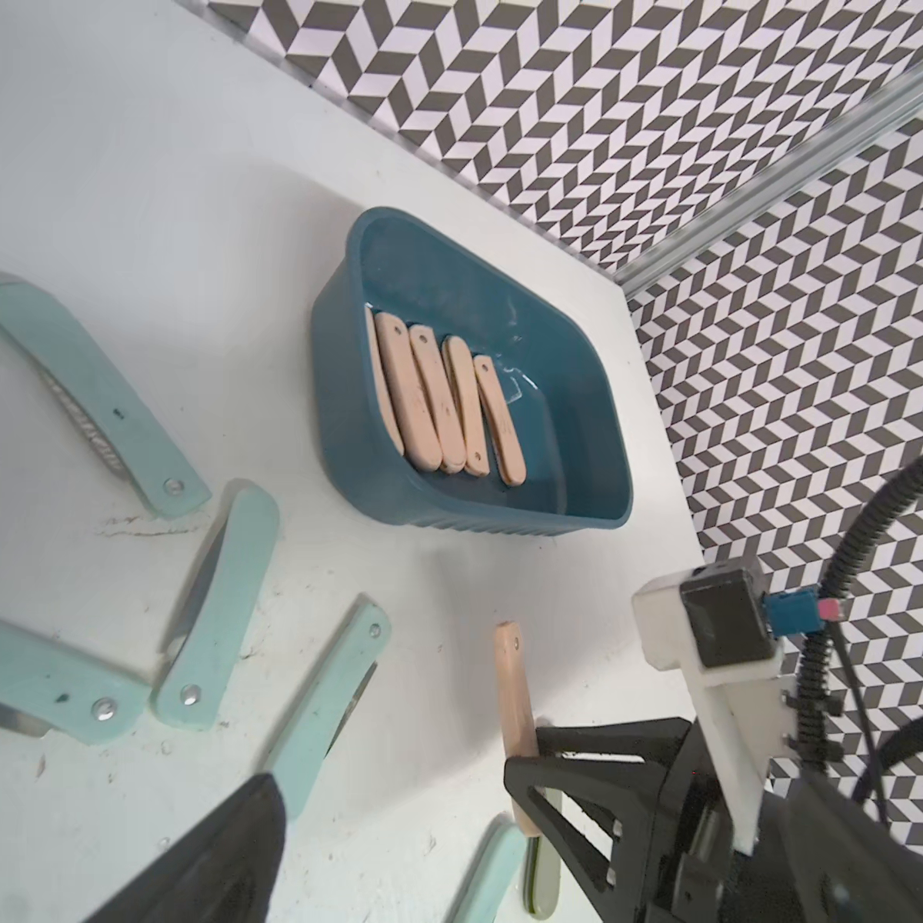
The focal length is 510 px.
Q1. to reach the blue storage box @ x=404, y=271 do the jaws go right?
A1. no

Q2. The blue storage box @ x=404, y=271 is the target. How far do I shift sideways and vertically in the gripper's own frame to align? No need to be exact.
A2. 7 cm to the left, then 6 cm up

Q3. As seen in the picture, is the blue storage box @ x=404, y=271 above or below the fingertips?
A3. above

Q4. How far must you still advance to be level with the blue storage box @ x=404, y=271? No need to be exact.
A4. 29 cm

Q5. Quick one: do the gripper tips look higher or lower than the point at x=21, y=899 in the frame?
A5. higher

